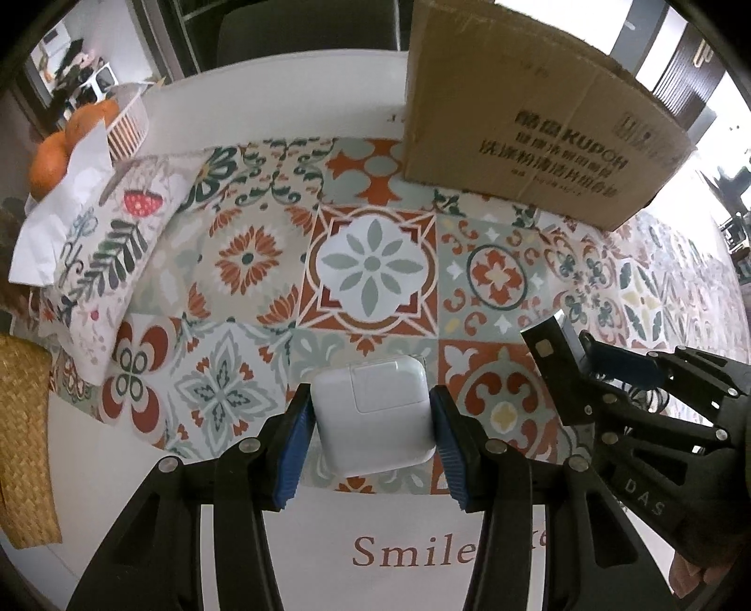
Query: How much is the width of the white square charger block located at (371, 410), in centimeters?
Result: Looks like 4.1 centimeters.
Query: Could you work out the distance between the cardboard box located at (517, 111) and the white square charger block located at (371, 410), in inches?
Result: approx 7.5 inches
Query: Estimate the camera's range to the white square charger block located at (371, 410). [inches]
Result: Looks like 3.9 inches.
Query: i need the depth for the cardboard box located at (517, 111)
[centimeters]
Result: Close to 12.9 centimeters.
